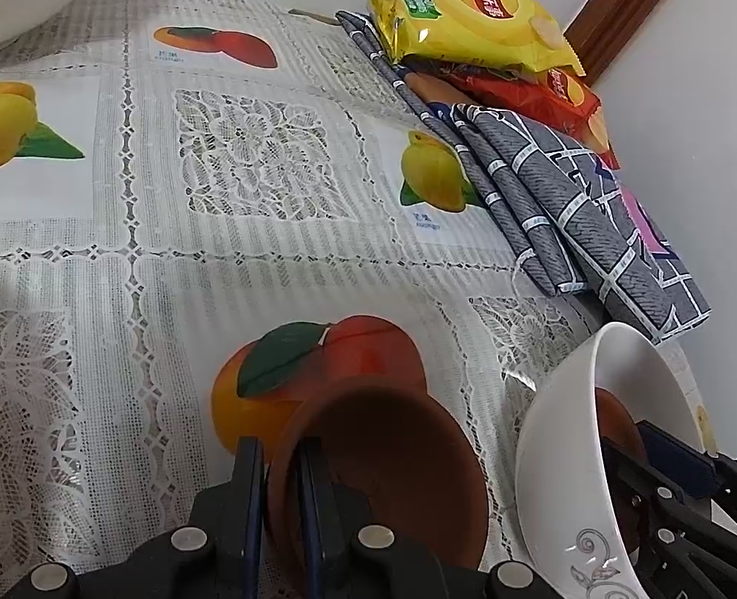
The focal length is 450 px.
Between point (224, 507) and point (160, 489), the more distant from the lens is point (160, 489).
Going straight from point (92, 267) to point (106, 1) covers 24.9 centimetres.
Between point (534, 206) and point (92, 267), the one that comes first in depth is point (92, 267).
Point (259, 470) lies at roughly 9.5 centimetres from the camera.
Straight-line distance, point (160, 489) to point (259, 470): 3.5 centimetres.
From where the picture was taken, point (106, 1) is about 23.1 centimetres away.
Along the camera's viewing axis, point (45, 490) is 8.7 centimetres out.
